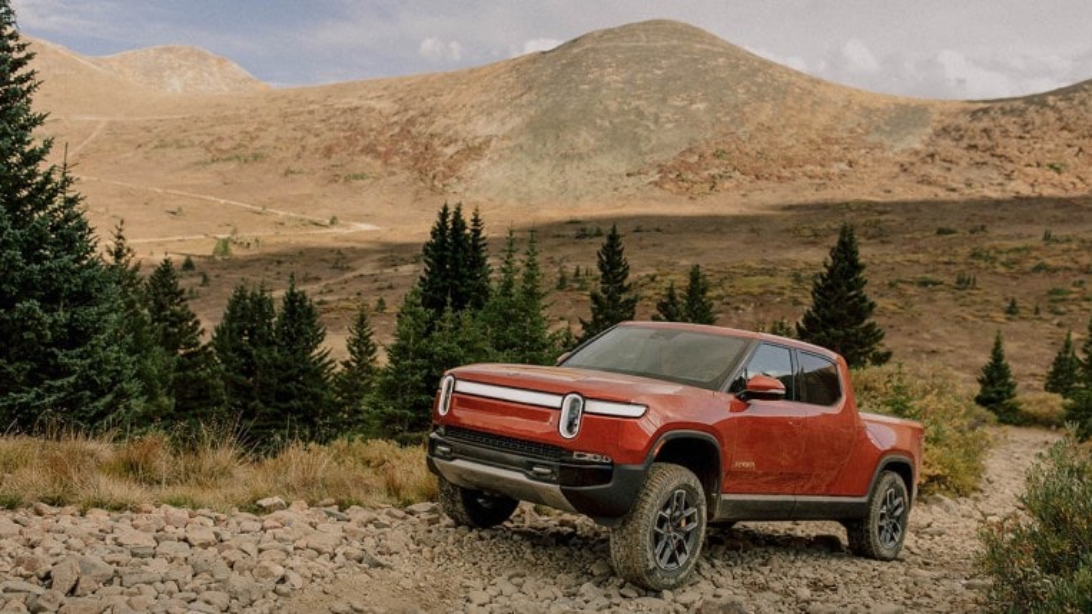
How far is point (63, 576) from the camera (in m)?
5.129
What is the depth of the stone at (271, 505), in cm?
750.8
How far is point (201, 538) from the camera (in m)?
6.234
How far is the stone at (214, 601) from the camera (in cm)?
521.1
